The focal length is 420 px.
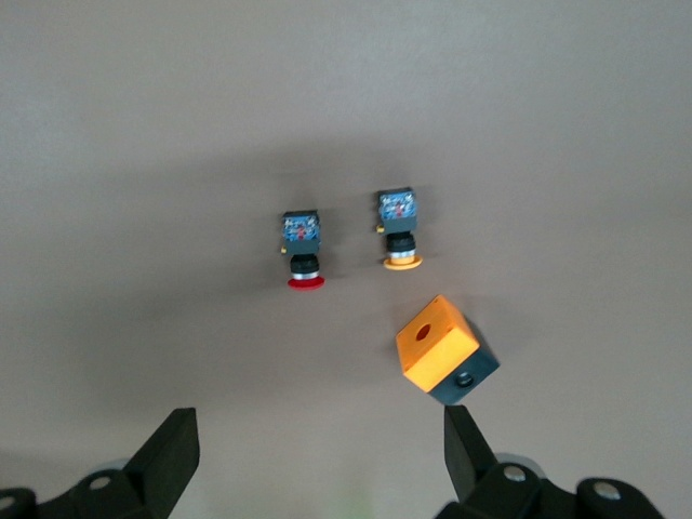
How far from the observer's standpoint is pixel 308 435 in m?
0.53

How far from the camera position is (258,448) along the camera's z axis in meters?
0.53

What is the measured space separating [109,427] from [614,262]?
626 mm

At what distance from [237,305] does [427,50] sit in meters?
0.32

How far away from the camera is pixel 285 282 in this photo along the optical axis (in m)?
0.45

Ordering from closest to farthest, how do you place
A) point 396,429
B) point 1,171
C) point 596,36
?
point 596,36 < point 1,171 < point 396,429

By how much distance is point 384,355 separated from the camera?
1.591ft

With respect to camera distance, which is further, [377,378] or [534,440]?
[534,440]

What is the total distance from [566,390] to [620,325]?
0.10 metres

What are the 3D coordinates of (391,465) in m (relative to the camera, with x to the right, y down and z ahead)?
(0.057, 0.267, 0.543)

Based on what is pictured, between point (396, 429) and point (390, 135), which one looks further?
point (396, 429)

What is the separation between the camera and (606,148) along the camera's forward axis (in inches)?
15.94

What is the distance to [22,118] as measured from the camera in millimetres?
395

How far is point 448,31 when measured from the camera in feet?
1.21

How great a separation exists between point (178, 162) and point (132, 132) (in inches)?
1.98

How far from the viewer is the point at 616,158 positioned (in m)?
0.41

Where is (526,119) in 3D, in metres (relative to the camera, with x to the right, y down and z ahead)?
(0.169, -0.135, 0.396)
